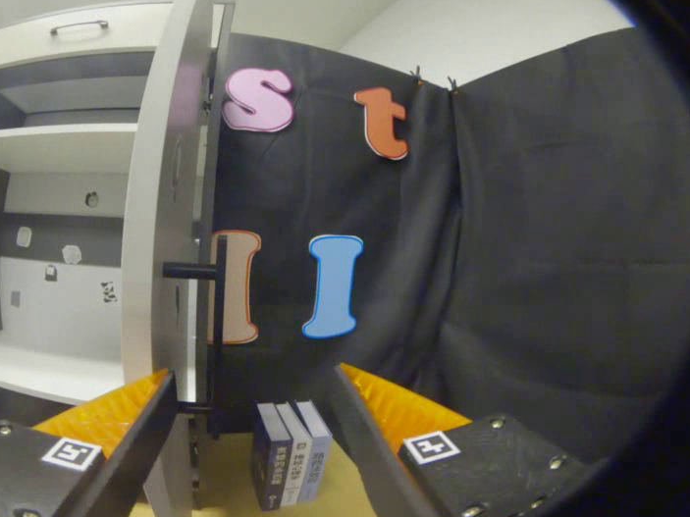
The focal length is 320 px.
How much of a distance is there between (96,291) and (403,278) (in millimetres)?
788

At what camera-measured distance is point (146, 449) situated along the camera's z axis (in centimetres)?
7.9

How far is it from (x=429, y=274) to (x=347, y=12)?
72.53 inches

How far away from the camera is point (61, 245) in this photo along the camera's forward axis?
48.3cm

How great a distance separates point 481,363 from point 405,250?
42.7cm

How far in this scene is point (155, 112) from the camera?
0.123m

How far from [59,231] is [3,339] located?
345 mm

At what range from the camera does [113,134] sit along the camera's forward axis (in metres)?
0.333

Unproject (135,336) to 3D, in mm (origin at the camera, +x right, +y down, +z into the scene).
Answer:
(-96, 46, 120)

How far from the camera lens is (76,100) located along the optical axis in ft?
1.318

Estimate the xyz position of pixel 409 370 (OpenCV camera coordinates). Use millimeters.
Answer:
(219, 381, 898)

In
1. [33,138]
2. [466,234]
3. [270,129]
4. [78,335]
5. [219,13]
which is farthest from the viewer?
[466,234]

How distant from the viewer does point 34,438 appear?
4.3cm

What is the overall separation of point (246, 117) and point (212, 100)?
38.2cm

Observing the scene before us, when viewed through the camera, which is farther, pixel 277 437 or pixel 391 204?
pixel 391 204

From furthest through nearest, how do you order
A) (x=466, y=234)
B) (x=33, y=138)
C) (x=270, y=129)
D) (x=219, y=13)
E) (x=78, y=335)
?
(x=466, y=234) > (x=270, y=129) > (x=78, y=335) > (x=219, y=13) > (x=33, y=138)

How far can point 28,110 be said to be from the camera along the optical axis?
0.360m

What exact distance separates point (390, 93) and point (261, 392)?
1.105 metres

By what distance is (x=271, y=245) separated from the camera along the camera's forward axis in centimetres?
74.7

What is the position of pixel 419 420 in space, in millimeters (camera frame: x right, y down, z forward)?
(34, 70, 105)

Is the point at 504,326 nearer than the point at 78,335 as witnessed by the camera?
No

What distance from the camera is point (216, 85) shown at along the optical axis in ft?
1.225

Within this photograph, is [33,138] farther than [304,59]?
No
